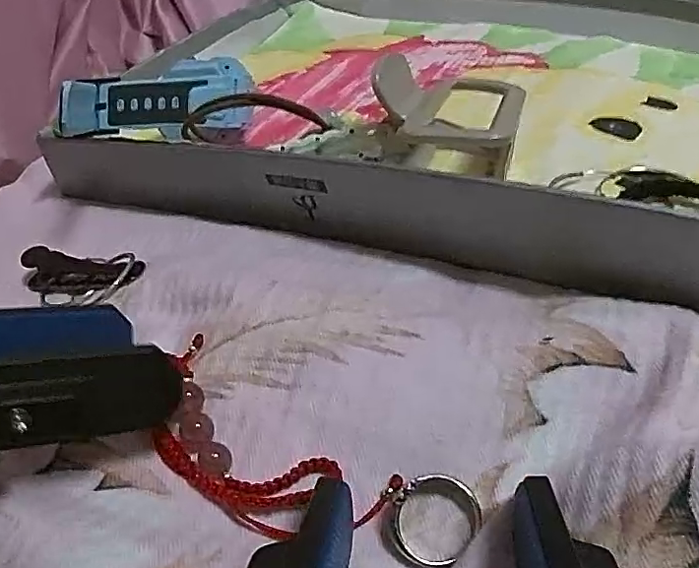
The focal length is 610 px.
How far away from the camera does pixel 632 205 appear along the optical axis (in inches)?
5.46

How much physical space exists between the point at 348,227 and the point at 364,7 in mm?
275

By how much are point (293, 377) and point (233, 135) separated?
156mm

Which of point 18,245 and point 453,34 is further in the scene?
point 453,34

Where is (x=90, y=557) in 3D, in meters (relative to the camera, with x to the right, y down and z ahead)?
(-0.055, 0.054, 0.107)

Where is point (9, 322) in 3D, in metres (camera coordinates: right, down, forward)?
(-0.090, 0.008, 0.141)

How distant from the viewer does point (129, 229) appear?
227 millimetres

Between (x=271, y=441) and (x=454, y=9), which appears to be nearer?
(x=271, y=441)

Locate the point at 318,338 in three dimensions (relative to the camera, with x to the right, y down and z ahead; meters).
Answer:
(-0.008, 0.013, 0.151)

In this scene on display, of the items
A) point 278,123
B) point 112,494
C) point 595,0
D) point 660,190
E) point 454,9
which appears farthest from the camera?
point 454,9

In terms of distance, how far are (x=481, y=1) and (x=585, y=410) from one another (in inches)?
12.58

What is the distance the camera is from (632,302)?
0.149 metres

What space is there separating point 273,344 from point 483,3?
12.19 inches

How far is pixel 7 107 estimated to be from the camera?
0.439m

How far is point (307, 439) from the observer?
0.432 ft

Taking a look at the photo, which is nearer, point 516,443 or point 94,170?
point 516,443

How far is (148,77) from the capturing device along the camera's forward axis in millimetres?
324

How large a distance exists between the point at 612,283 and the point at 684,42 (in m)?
0.244

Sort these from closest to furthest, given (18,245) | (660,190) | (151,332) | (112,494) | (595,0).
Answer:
(112,494), (151,332), (660,190), (18,245), (595,0)

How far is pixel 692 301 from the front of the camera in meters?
0.144

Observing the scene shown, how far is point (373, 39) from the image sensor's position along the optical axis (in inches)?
14.60

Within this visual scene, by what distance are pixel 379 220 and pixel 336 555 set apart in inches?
4.35

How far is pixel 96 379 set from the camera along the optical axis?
0.116 metres
